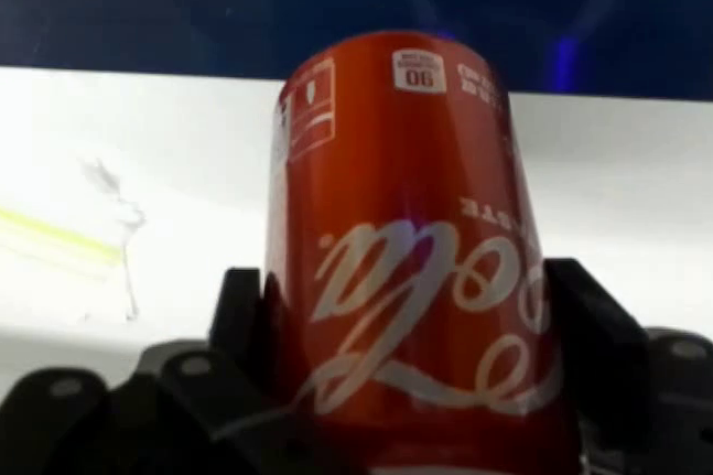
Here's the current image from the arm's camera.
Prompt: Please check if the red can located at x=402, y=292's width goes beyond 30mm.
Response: Yes

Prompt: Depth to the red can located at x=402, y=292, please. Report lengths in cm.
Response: 13.4cm

